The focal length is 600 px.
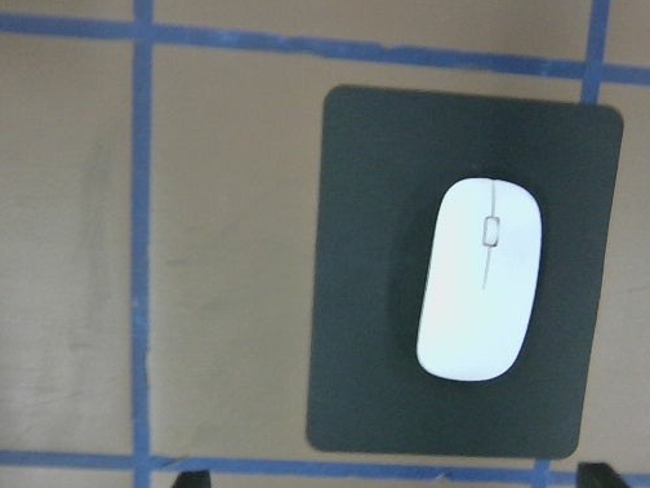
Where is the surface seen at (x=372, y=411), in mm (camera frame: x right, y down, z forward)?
(27, 96, 340)

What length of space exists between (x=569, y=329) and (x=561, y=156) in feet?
0.320

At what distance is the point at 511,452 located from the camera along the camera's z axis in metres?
0.347

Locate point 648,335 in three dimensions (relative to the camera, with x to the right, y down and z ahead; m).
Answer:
(0.186, 0.052, 0.338)

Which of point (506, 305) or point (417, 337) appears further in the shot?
point (417, 337)

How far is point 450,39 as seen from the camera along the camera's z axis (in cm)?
31.0

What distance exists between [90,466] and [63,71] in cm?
21.6

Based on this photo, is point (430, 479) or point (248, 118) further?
point (430, 479)

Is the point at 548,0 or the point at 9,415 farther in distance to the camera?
the point at 9,415

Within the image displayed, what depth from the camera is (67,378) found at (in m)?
0.334

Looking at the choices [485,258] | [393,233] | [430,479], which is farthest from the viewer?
[430,479]

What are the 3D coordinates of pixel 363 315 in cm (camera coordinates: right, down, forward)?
(2.1, 4.0, 33.2)

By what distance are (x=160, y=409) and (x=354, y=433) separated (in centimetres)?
11.0

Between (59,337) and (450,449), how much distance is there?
229 mm

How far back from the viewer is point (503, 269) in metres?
0.305

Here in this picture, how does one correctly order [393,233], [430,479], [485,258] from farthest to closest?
[430,479]
[393,233]
[485,258]

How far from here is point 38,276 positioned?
0.324 m

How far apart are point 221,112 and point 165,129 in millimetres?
30

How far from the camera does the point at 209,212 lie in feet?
1.053

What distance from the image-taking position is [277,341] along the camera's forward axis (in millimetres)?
333

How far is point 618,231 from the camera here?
1.077 feet

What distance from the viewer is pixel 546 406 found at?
1.125 ft

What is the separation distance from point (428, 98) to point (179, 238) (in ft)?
0.494
